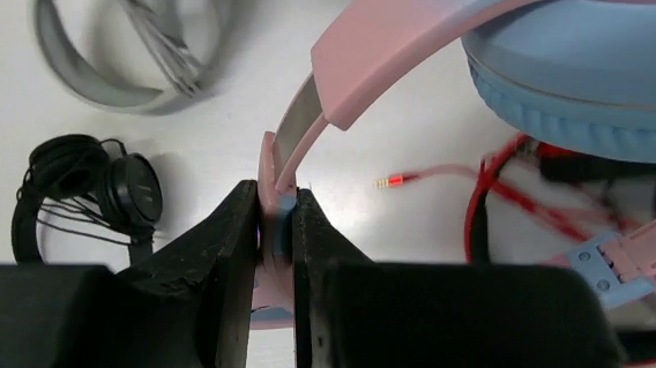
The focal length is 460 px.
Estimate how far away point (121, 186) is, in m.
0.38
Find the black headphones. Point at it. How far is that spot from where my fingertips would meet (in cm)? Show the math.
Where the fingertips would meet: pixel (274, 195), depth ≈ 14.9 cm
Black headphones: pixel (104, 192), depth ≈ 37.7 cm
Ahead = object depth - fingertip depth = 37.7 - 14.9 = 22.8 cm
Right of the fingertips ≈ -15.1 cm
Down from the fingertips ≈ 2.3 cm
Straight-line distance = √(ahead² + right² + down²) = √(22.8² + (-15.1)² + 2.3²) = 27.4 cm
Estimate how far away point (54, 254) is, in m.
0.46
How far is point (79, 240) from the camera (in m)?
0.45
